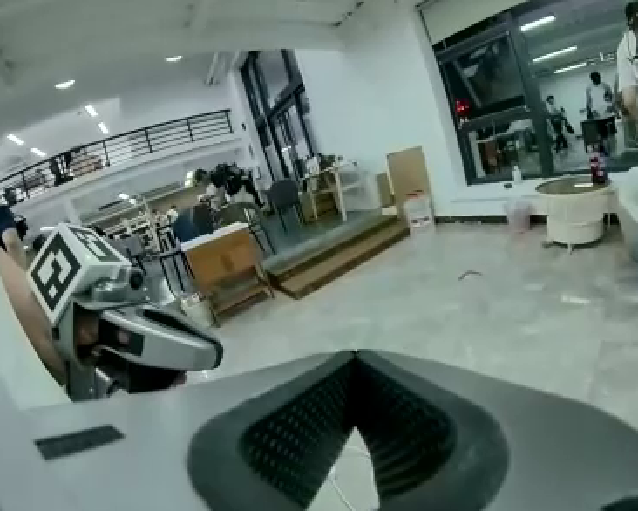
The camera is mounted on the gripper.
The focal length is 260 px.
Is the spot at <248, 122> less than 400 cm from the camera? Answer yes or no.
No
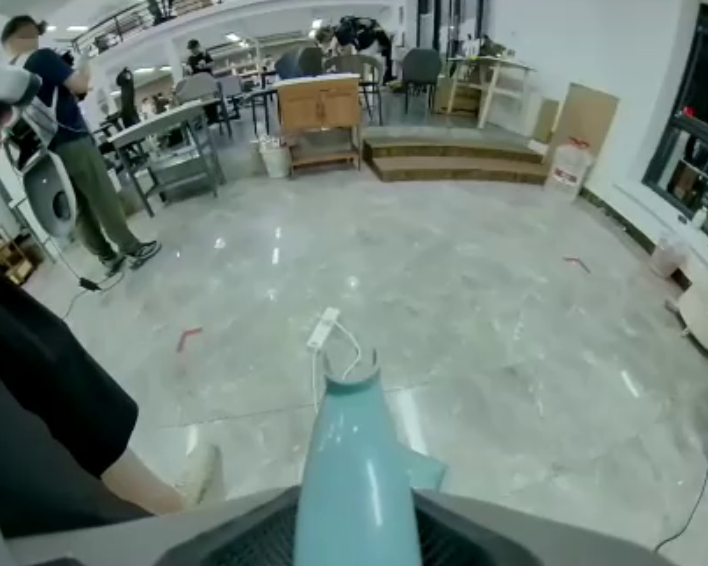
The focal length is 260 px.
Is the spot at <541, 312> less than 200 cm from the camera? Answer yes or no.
Yes
